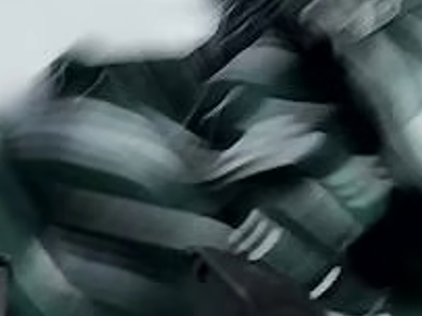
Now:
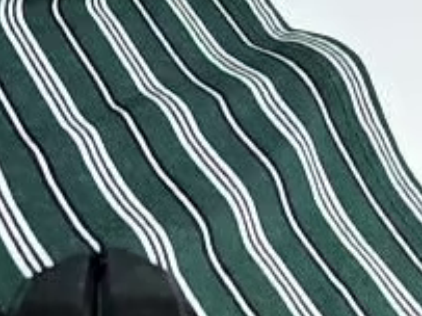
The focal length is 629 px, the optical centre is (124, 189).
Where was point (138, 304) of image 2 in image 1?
on the gripper
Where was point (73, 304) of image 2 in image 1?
on the gripper
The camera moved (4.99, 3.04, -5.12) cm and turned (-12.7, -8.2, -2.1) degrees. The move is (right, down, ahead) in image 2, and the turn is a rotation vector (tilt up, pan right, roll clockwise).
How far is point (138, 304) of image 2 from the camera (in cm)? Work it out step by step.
Match in image 1: it moves with the camera, so can't triangulate
Depth by eye ≈ 7.6 cm
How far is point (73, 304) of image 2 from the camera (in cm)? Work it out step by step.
Match in image 1: it moves with the camera, so can't triangulate
Depth by eye ≈ 7.9 cm
